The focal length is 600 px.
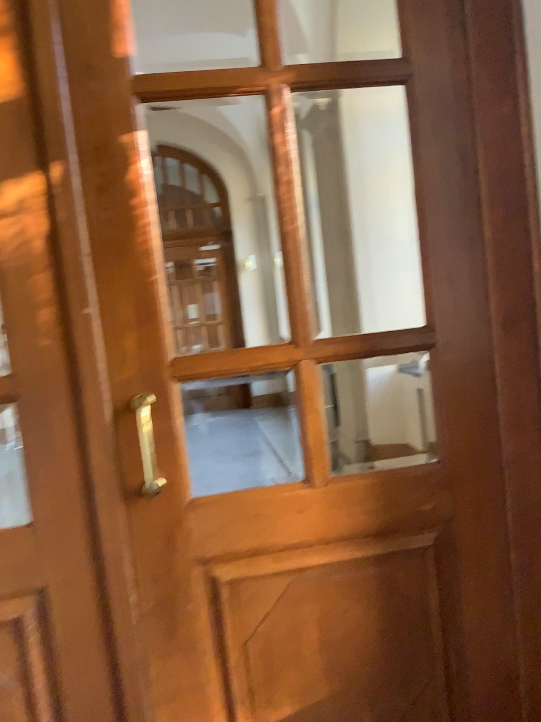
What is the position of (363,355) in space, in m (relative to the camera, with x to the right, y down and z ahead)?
(0.25, 0.01, 1.61)

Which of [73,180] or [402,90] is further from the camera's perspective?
[402,90]

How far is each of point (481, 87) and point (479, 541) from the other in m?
1.23

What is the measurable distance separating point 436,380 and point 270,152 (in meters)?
0.75

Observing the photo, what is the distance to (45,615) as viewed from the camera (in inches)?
59.2

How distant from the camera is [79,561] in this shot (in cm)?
150

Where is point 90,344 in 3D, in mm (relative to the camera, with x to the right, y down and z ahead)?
(-435, -22, 1454)

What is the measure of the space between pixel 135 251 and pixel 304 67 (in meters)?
0.64

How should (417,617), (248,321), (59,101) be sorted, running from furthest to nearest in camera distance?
(248,321)
(417,617)
(59,101)

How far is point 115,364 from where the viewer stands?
4.91 feet

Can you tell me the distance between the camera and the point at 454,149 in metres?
1.58

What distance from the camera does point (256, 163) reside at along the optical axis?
2.40 m

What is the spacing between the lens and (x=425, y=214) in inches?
62.8

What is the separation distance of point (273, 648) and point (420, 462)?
2.10 ft

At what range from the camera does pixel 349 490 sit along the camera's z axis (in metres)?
1.60

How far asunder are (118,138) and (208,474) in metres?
0.88

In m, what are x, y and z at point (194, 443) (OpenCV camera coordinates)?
(-0.20, 0.24, 1.59)

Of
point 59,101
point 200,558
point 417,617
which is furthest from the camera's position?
point 417,617

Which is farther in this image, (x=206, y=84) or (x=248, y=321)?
(x=248, y=321)

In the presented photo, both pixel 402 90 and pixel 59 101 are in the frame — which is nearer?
pixel 59 101

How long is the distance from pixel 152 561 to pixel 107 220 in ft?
2.86

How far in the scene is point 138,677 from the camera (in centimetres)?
153

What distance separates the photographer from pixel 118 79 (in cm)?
146
